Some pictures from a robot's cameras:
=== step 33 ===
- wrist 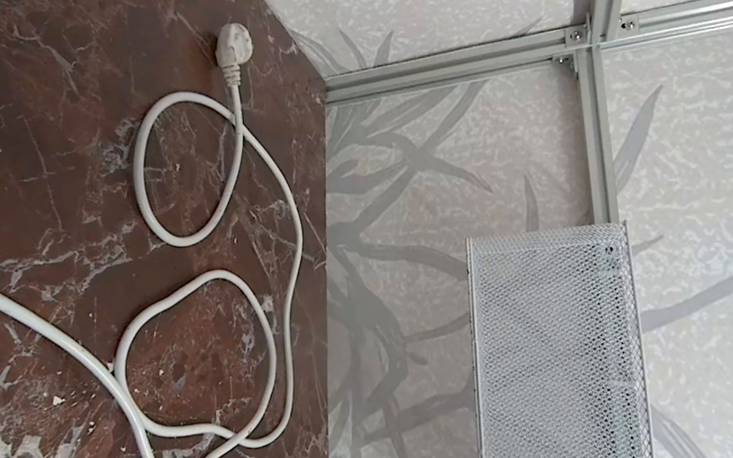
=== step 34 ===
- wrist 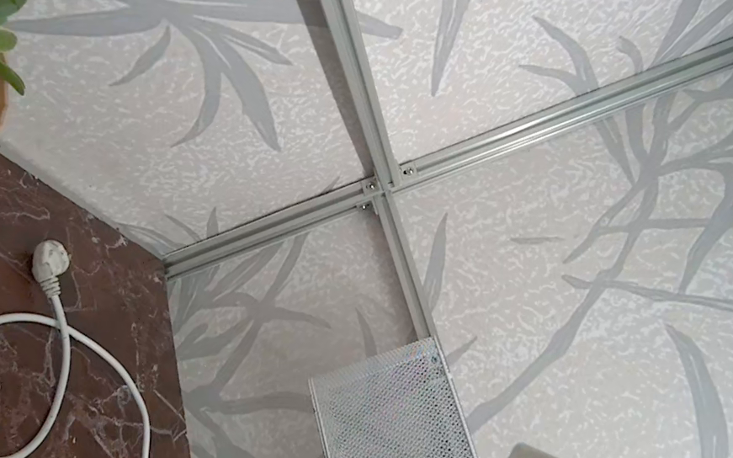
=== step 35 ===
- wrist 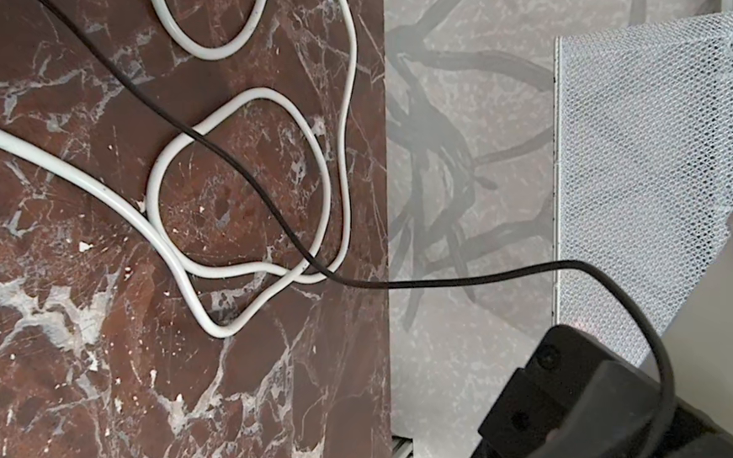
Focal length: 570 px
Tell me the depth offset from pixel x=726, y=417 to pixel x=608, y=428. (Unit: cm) Approx. -2.8 centimetres.
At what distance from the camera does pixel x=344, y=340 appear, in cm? Approx. 59.6 centimetres.
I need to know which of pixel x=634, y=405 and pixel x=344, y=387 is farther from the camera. Pixel x=344, y=387.
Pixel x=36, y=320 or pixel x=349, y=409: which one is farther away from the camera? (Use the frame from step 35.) Pixel x=349, y=409.
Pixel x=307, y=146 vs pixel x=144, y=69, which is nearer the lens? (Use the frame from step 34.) Pixel x=144, y=69.
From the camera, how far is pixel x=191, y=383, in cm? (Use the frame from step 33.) Approx. 45.7 centimetres.
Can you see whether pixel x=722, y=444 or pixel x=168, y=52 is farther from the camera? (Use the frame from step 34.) Pixel x=722, y=444.
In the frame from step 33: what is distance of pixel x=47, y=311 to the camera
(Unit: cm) Approx. 32.7 centimetres.
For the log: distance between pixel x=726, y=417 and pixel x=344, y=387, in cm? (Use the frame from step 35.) Approx. 46.6 centimetres.
